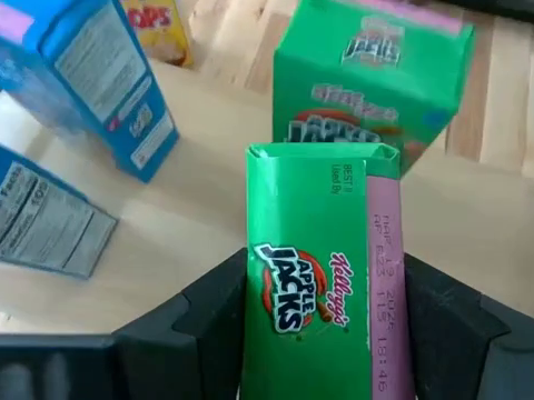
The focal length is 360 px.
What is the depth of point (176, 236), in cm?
23.4
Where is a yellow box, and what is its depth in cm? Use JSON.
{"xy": [154, 18], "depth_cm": 37.3}
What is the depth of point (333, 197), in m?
0.083
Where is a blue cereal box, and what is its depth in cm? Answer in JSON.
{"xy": [56, 48], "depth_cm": 13.2}
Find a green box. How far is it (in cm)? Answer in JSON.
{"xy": [374, 56], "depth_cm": 13.5}
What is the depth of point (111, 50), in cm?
15.5
